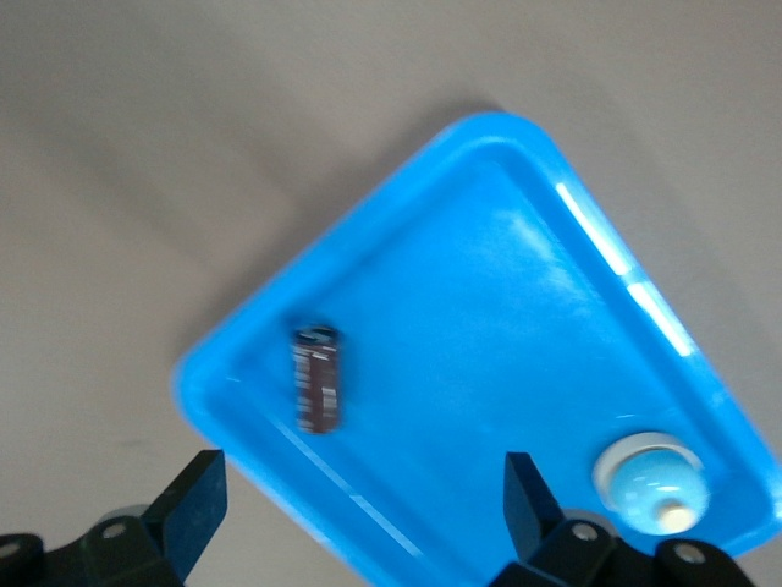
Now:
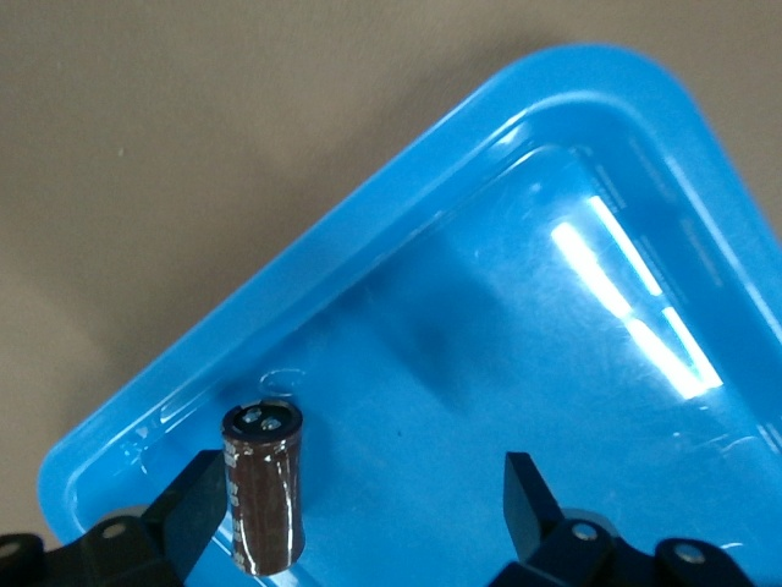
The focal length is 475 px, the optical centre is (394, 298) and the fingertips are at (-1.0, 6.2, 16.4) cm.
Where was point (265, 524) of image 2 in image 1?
[320, 399]
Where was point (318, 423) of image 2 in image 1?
[351, 341]
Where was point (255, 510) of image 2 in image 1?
[314, 390]
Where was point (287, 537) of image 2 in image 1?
[334, 409]
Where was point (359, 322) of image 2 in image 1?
[374, 274]
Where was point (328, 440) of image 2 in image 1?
[357, 352]
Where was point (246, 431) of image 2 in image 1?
[307, 341]
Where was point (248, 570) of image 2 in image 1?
[310, 431]
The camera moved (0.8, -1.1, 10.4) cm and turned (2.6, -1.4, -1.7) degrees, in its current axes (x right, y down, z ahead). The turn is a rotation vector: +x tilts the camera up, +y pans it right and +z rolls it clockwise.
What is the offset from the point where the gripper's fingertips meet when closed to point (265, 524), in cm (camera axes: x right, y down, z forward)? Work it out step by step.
Match in image 1: (320, 399)
Lens distortion: small
Corrected for the turn = (320, 399) rotated by (-2.6, 1.4, 1.7) degrees = (328, 419)
Shift in y = 419 − 524 = -105 px
Pixels from centre = 419 − 298 = 121 px
Depth = (focal length × move down − pixels from centre × move ahead) ÷ shift = (475 × (-1.1) − 121 × 10.4) ÷ (-105) = (-522.5 − 1258.4) ÷ (-105) = -1780.9 ÷ (-105) = 17.0 cm
Right of the camera = (x − centre x) × depth ÷ focal length = (265 − 394) × 17.0 ÷ 475 = -4.6 cm
Down from the camera = (y − centre y) × depth ÷ focal length = (524 − 298) × 17.0 ÷ 475 = 8.1 cm
From the fingertips = (right, down, depth) − fingertips = (-4.6, 8.1, 17.0) − (-1.0, 6.2, 16.4) = (-3.6, 1.9, 0.6) cm
Between the fingers? no
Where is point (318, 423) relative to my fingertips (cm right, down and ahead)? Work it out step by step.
Match in image 1: (351, 341)
Lens distortion: small
Corrected for the turn = (351, 341) rotated by (-2.6, 1.4, 1.7) degrees = (361, 362)
Shift in y = 362 − 423 = -61 px
Pixels from centre = 362 − 298 = 64 px
Depth = (focal length × move down − pixels from centre × move ahead) ÷ shift = (475 × (-1.1) − 64 × 10.4) ÷ (-61) = (-522.5 − 665.6) ÷ (-61) = -1188.1 ÷ (-61) = 19.5 cm
Right of the camera = (x − centre x) × depth ÷ focal length = (318 − 394) × 19.5 ÷ 475 = -3.1 cm
Down from the camera = (y − centre y) × depth ÷ focal length = (423 − 298) × 19.5 ÷ 475 = 5.1 cm
From the fingertips = (right, down, depth) − fingertips = (-3.1, 5.1, 19.5) − (-1.0, 6.2, 16.4) = (-2.1, -1.1, 3.1) cm
Between the fingers? no
